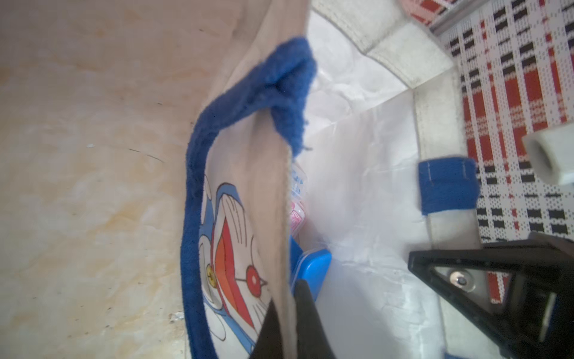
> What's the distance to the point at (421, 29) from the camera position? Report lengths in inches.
5.1
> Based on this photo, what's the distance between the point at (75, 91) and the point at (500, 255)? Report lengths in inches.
18.8
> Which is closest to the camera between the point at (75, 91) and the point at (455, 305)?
point at (455, 305)
